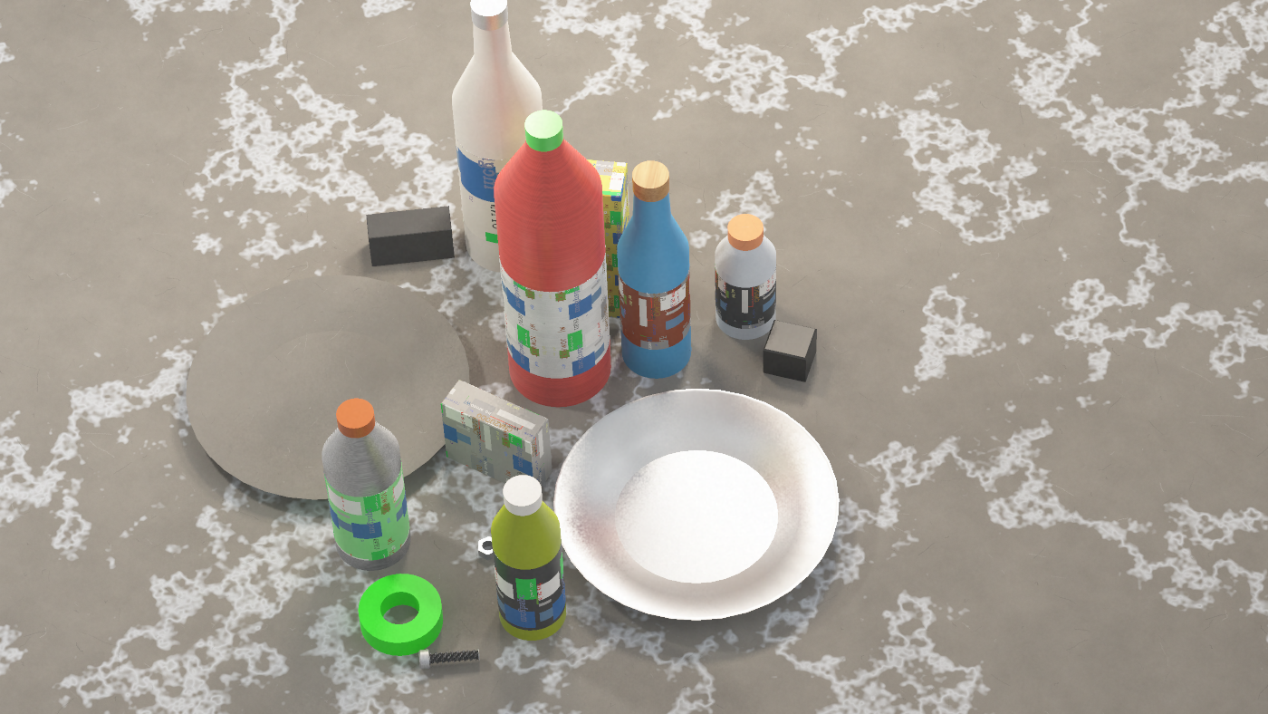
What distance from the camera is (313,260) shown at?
3.162 m

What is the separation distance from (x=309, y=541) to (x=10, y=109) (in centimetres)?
57.6

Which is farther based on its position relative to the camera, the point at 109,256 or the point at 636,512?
the point at 109,256

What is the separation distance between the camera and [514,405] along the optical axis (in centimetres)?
296.1

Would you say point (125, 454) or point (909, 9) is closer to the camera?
point (125, 454)

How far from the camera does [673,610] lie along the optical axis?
289.7 cm

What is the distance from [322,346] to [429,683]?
1.183 ft

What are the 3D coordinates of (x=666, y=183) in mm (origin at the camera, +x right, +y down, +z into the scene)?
(26, -141, 2904)

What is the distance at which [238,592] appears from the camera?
2944 millimetres

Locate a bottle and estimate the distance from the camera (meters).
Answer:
[745, 280], 3.031 meters

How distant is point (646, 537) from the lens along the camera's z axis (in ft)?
9.719

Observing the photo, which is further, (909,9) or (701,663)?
(909,9)

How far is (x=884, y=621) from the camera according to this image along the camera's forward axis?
2910 millimetres

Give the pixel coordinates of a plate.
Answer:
(315, 364)

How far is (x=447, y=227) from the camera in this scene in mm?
3130

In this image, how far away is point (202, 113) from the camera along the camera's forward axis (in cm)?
327.4

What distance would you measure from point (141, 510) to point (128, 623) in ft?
0.374

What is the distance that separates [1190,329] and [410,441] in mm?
678

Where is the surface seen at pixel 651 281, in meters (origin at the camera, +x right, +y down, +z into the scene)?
(0.015, -0.063, 2.968)
